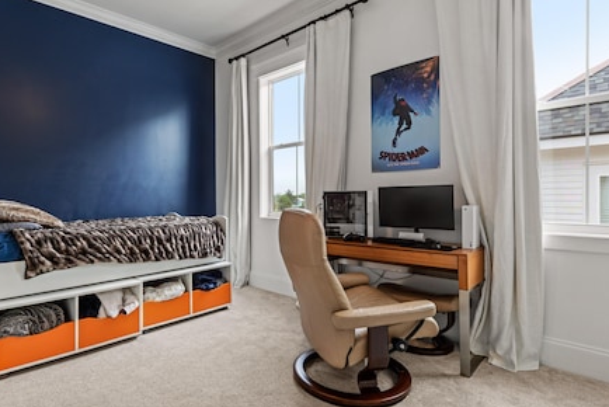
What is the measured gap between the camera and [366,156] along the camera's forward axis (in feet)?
10.6

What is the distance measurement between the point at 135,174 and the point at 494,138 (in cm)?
323

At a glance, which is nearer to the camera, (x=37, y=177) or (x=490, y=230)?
(x=490, y=230)

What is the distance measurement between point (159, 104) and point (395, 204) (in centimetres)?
276

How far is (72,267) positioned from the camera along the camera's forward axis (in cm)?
227

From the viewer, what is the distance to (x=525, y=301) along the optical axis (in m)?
2.41

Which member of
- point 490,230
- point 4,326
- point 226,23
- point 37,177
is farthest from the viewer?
point 226,23

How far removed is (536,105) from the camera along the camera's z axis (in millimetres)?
2401

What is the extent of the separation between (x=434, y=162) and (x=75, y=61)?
3.29 m

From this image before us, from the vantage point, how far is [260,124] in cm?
411

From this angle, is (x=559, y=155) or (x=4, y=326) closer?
(x=4, y=326)

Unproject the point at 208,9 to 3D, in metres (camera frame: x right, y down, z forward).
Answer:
(-0.96, -1.92, 3.57)

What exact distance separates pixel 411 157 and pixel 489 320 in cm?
122

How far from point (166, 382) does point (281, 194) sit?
7.95 feet

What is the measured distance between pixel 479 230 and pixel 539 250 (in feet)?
1.07

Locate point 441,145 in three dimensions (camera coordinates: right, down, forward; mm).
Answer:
(959, -422, 2834)

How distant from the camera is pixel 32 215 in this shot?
2315mm

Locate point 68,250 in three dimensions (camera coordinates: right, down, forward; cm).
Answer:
(-152, 30, 223)

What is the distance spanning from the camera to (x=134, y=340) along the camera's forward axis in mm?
2575

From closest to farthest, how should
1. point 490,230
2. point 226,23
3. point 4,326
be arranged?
point 4,326 < point 490,230 < point 226,23

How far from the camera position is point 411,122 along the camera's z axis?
117 inches

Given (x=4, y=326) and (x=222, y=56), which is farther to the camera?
(x=222, y=56)

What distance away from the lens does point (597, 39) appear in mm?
2430
